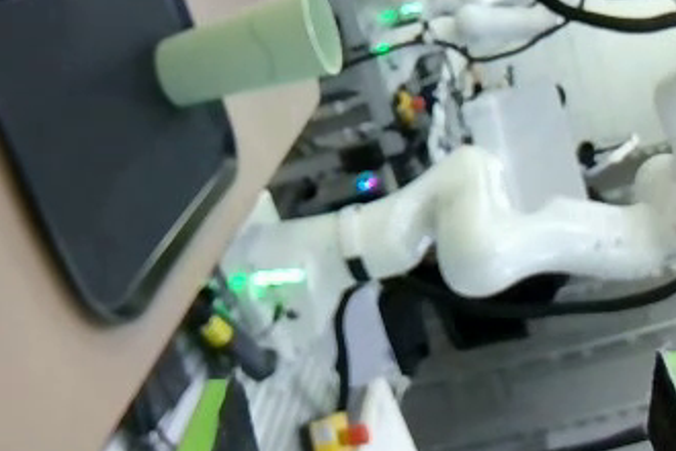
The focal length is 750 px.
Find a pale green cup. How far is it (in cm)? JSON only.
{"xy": [281, 42], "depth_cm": 64.4}
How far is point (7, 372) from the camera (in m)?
0.391
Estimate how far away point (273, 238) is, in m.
1.097
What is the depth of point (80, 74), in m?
0.556
